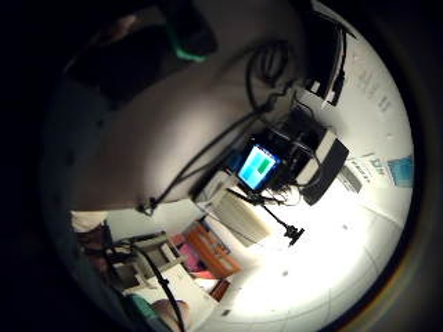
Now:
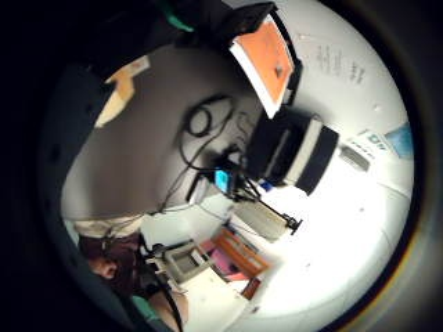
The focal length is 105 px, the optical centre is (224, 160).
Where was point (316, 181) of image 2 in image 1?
[323, 191]
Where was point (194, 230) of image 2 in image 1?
[168, 222]
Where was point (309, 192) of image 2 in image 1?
[314, 202]
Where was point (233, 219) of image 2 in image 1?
[209, 216]
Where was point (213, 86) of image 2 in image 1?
[295, 39]
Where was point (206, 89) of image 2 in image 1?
[291, 35]
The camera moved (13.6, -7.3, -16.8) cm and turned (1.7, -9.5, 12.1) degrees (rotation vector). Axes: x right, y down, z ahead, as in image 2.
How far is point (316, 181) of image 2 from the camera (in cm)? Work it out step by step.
Match in image 1: (323, 191)
Lens distortion: too large to triangulate
Depth by eye ≈ 55.8 cm
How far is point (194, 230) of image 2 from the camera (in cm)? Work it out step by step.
Match in image 1: (168, 222)
Lens distortion: too large to triangulate
Depth by eye ≈ 198.4 cm
